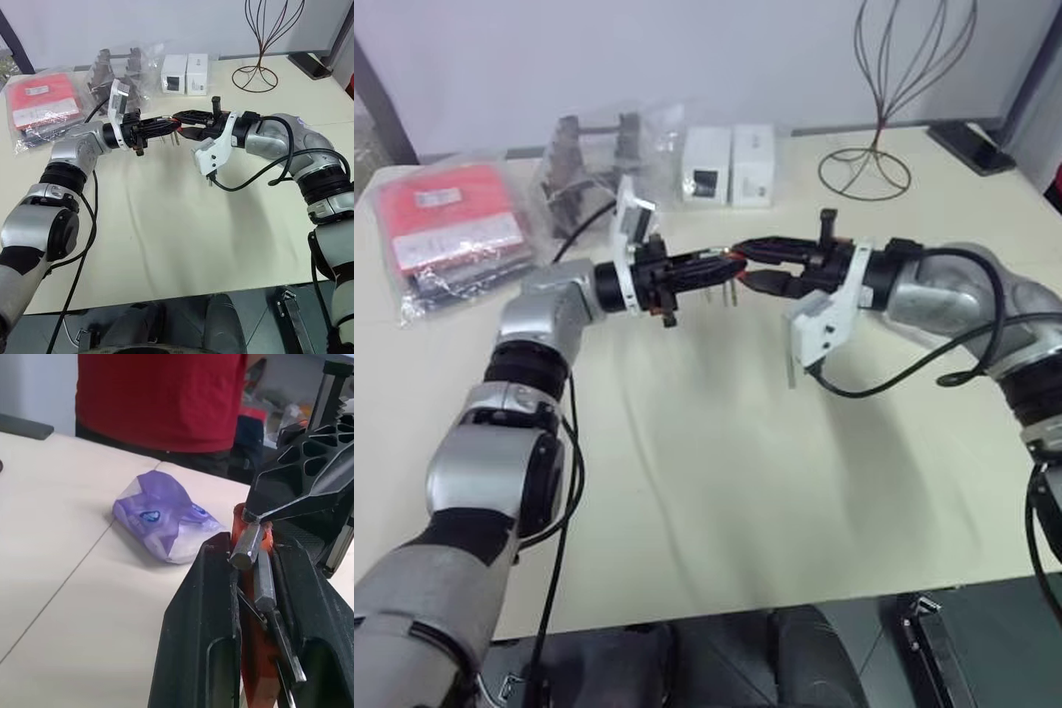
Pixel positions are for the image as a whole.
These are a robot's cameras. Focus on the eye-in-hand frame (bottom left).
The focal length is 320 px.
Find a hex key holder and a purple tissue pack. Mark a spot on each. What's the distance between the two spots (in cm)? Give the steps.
Hex key holder: pixel (249, 642), depth ≈ 6.8 cm
Purple tissue pack: pixel (165, 524), depth ≈ 34.0 cm
Gap across the image ≈ 6.4 cm
Depth gap = 34.0 - 6.8 = 27.2 cm
Distance = √(gap across the image² + depth gap²) = √(6.4² + 27.2²) = 27.9 cm
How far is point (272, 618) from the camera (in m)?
0.066
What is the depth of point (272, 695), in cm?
6.5
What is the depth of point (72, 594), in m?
0.270
